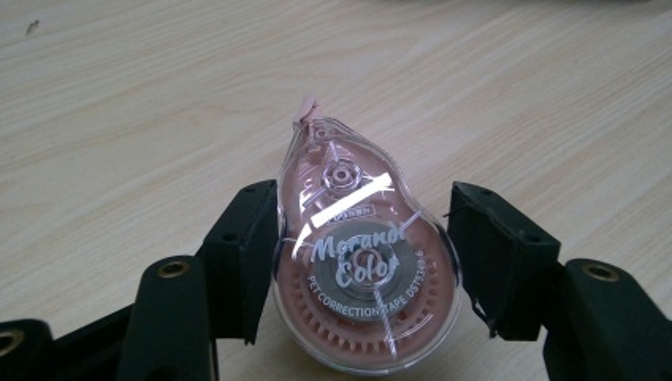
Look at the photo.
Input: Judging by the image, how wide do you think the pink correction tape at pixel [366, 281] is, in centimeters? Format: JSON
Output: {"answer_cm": 4.2}
